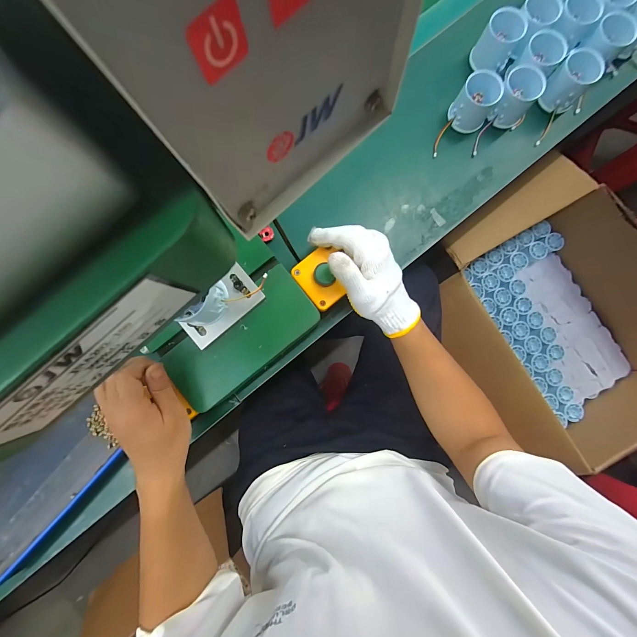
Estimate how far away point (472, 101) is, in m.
0.392
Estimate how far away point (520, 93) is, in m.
0.391
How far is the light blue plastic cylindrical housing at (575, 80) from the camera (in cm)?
42.0
